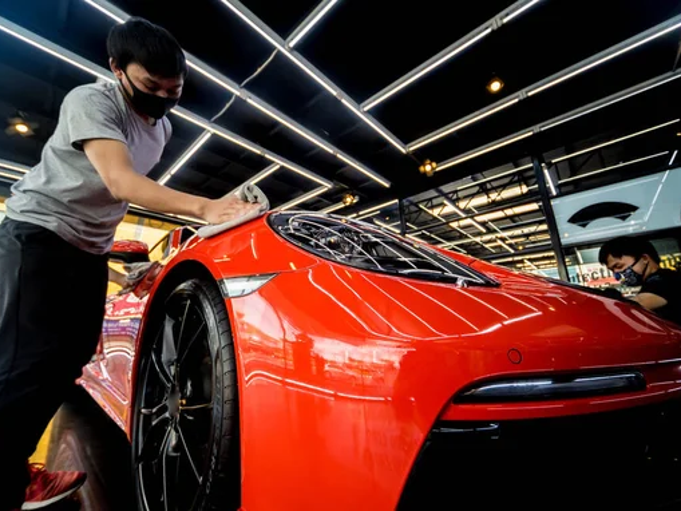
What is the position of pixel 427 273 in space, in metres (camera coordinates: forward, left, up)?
(0.79, -0.23, -0.05)

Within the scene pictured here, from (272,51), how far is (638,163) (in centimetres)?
740

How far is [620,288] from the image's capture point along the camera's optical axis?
484 centimetres

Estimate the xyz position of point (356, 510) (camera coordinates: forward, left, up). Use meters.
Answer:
(0.49, -0.03, -0.42)

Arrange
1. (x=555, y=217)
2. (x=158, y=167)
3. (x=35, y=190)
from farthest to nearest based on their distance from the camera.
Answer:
1. (x=158, y=167)
2. (x=555, y=217)
3. (x=35, y=190)

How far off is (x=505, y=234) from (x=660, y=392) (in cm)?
1426

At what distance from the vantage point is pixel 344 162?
6.79 meters

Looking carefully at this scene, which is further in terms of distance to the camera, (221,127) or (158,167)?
(158,167)

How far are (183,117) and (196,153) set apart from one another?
163cm

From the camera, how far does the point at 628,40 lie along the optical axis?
3.81 meters

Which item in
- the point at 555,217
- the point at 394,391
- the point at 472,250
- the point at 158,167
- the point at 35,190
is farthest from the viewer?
the point at 472,250

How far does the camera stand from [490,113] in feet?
16.7

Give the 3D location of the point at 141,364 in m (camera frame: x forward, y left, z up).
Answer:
(1.22, 0.80, -0.44)

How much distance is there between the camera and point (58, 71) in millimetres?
4224

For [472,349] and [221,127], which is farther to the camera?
[221,127]

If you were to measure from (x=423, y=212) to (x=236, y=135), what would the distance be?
6979mm

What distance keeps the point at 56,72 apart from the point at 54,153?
16.2 feet

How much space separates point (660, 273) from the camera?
2.14m

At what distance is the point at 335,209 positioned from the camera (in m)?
9.16

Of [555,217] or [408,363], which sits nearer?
[408,363]

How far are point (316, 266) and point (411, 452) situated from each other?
43cm

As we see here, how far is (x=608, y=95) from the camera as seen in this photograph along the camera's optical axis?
474cm

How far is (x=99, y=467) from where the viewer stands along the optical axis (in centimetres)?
135
